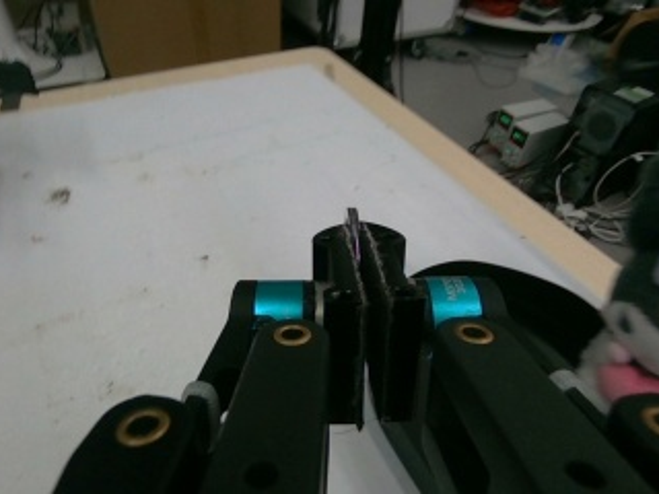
1. In this picture, how far from the camera is pixel <19, 132>? Tell me briefly.
45.5 cm.
2. Answer this for the image: pixel <293, 250> closer to the camera than pixel <423, 338>? Yes or no?
no
3. Let me know the depth of pixel <379, 353>. Tell me briefly.
About 8.2 cm from the camera.
4. Between pixel <456, 268> and pixel <466, 44>, which is at greater depth? Tell me briefly.
Pixel <466, 44>.
5. What's the camera depth reading for pixel <604, 48>? Tell me briefly.
It's about 256.1 cm away.
